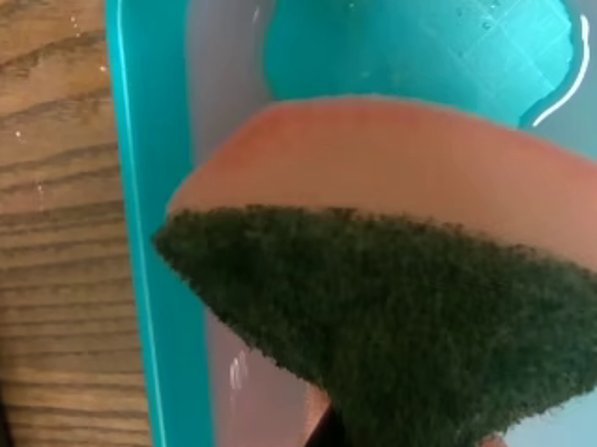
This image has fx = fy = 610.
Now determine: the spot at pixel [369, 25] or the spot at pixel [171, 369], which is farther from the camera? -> The spot at pixel [171, 369]
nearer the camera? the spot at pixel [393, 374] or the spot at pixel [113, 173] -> The spot at pixel [393, 374]
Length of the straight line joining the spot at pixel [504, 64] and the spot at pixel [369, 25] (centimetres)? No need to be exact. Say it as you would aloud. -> Three centimetres
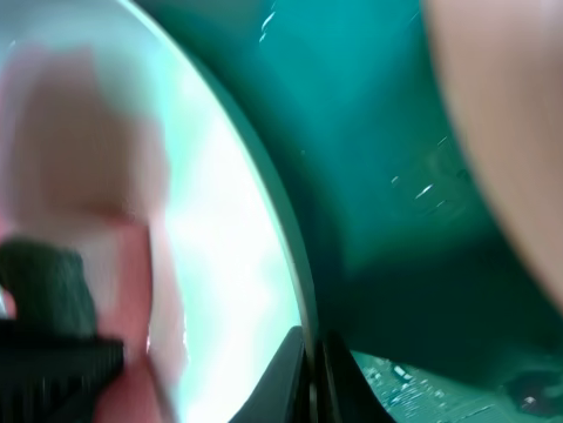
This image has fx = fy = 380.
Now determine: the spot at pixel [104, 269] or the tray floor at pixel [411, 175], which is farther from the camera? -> The spot at pixel [104, 269]
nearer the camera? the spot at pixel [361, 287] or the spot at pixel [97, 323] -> The spot at pixel [361, 287]
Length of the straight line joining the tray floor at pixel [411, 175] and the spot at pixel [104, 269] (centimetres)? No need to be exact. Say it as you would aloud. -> Nine centimetres
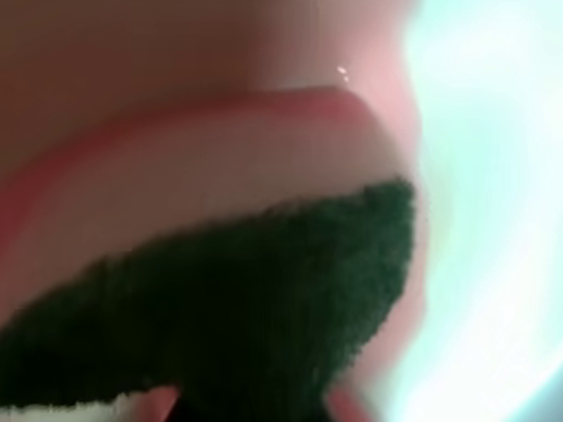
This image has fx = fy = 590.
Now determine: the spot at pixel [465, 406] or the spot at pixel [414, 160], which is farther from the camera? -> The spot at pixel [465, 406]
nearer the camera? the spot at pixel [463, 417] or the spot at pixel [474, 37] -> The spot at pixel [474, 37]
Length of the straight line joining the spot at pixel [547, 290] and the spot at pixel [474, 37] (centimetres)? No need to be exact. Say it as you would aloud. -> Five centimetres
